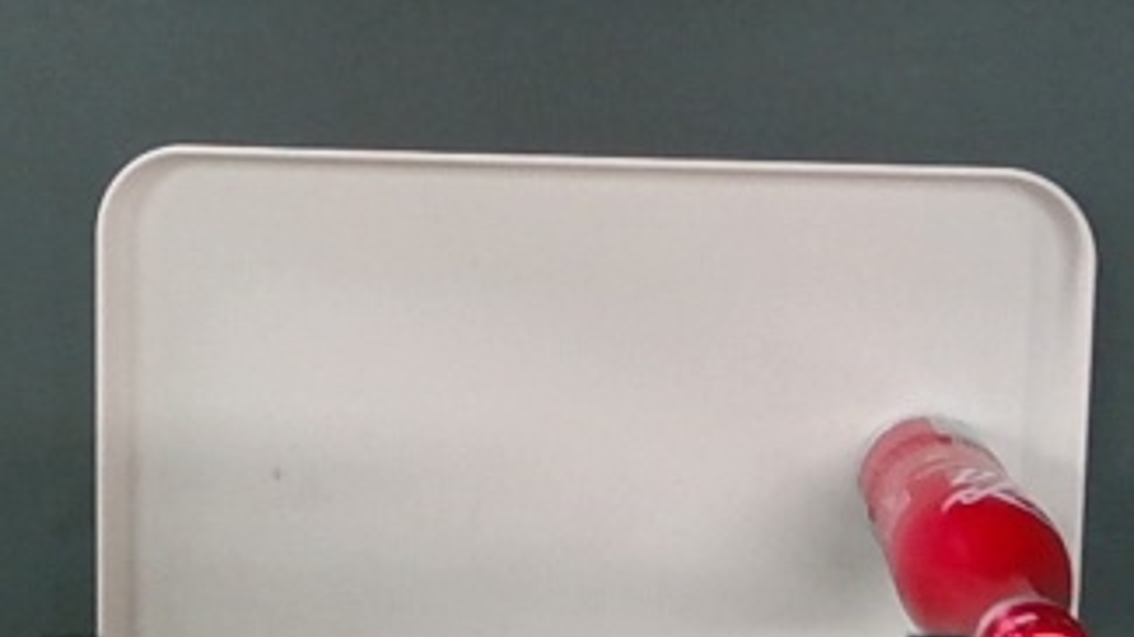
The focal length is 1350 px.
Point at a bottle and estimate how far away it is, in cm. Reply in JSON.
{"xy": [985, 565], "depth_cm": 37.8}
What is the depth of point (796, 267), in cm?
50.6
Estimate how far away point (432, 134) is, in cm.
51.4
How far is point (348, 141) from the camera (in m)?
0.52
